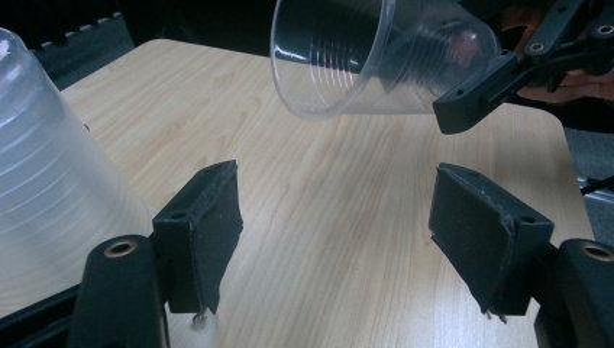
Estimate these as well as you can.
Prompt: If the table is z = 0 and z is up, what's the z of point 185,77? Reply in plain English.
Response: Its height is 0.0 centimeters.

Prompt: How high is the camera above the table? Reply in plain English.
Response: It's 21.8 centimeters up.

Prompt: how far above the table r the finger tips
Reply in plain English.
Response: I'd estimate 13.1 centimeters.

